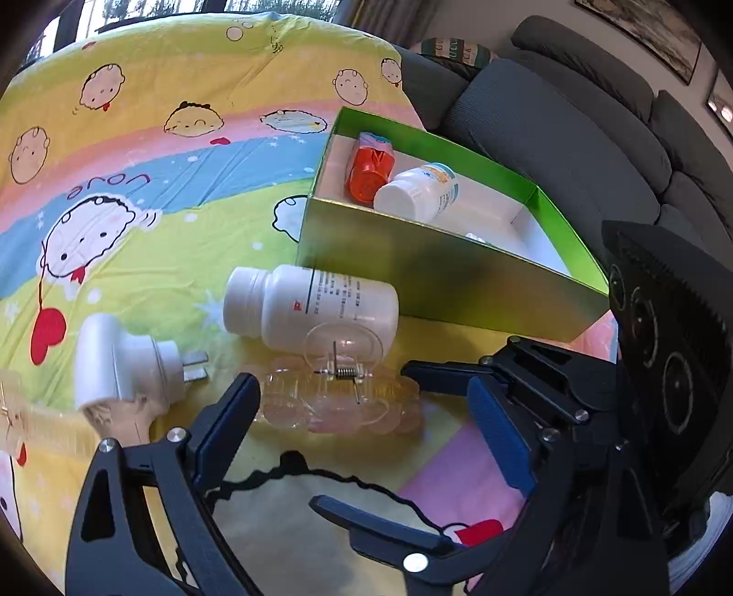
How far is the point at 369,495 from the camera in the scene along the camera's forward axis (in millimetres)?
112

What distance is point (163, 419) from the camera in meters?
0.101

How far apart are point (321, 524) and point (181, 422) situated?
81mm

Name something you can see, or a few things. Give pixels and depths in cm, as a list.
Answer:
- small white bottle (417, 190): 21.4 cm
- grey sofa (573, 138): 50.5 cm
- orange bottle (369, 168): 22.5 cm
- bedsheet (183, 138): 25.8 cm
- green open box (440, 271): 15.5 cm
- white pill bottle (312, 310): 12.3 cm

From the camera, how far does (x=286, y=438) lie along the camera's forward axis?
11.9 cm

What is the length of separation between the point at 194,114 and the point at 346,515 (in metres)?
0.482

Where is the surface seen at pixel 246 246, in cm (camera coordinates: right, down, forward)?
(-8.6, -3.8, 18.5)

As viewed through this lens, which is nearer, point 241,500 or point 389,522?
point 389,522

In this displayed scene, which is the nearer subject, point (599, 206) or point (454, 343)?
point (454, 343)

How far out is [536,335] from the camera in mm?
216

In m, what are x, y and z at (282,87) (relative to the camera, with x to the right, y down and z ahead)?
(-0.145, -0.361, 0.360)

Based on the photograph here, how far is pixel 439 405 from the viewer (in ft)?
0.510

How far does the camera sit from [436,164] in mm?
258

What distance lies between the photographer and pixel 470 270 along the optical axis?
0.507ft

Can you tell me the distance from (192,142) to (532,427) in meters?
0.403

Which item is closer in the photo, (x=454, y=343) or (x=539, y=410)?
(x=539, y=410)

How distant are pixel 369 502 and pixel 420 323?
0.120 metres

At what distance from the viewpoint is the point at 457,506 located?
116 mm
